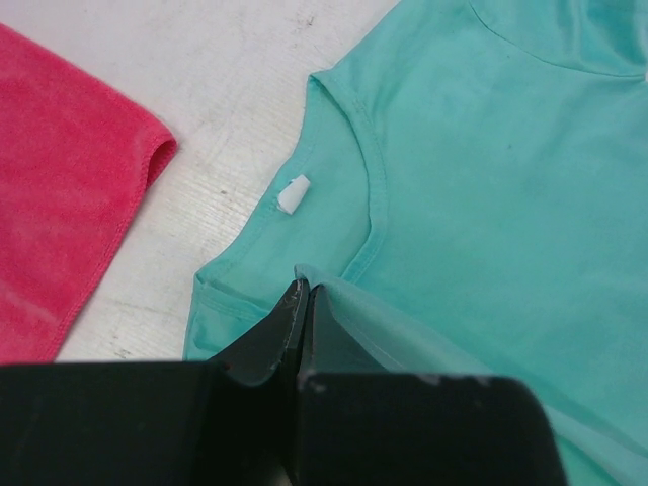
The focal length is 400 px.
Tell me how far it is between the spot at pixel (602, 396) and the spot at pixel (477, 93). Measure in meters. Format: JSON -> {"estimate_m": 0.249}
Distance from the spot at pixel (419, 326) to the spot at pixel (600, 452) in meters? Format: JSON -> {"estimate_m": 0.163}
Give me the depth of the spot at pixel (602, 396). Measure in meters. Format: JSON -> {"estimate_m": 0.296}
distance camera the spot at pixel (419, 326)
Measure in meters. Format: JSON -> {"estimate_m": 0.286}
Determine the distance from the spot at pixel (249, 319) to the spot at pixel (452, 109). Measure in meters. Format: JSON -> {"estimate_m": 0.218}
